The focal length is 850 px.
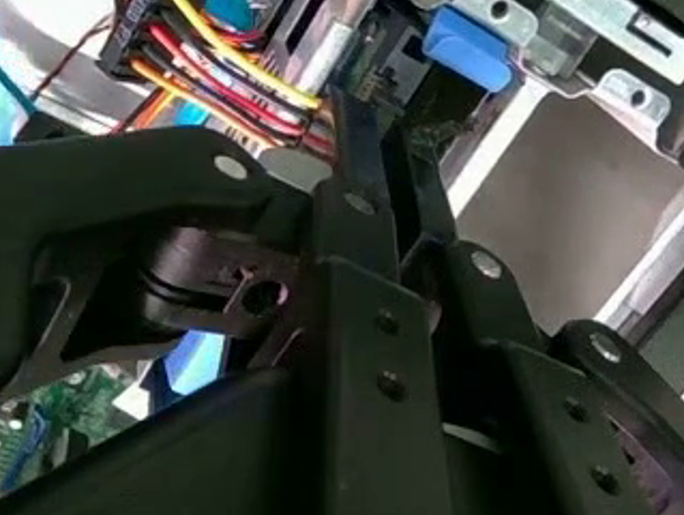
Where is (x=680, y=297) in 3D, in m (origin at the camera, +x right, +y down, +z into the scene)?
(0.070, 0.008, 0.178)

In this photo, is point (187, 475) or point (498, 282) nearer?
point (187, 475)

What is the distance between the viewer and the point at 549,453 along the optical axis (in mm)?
87

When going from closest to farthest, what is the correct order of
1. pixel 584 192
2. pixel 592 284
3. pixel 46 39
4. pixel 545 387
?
pixel 545 387 → pixel 592 284 → pixel 584 192 → pixel 46 39

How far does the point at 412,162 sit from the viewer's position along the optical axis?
0.475 feet

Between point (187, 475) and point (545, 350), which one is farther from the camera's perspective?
point (545, 350)

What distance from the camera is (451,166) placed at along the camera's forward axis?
17.8 cm

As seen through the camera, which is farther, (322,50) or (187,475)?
(322,50)

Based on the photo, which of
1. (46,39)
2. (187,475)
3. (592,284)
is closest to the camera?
(187,475)

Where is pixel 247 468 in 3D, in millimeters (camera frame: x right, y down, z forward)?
(-8, 19, 76)

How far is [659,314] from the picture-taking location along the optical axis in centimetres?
18.1

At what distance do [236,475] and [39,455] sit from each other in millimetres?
299

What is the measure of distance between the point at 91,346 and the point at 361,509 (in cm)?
5.0

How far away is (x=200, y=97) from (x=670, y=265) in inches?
4.05

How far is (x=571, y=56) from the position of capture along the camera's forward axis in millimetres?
169

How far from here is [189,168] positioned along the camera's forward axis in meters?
0.105

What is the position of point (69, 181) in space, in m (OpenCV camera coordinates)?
(-0.030, -0.008, 0.090)

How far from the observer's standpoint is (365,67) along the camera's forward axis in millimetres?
166

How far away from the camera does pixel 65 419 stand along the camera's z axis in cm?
34.8

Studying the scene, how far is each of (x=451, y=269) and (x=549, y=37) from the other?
0.219 ft

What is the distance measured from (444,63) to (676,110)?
1.95 inches

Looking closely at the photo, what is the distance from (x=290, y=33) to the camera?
0.205m
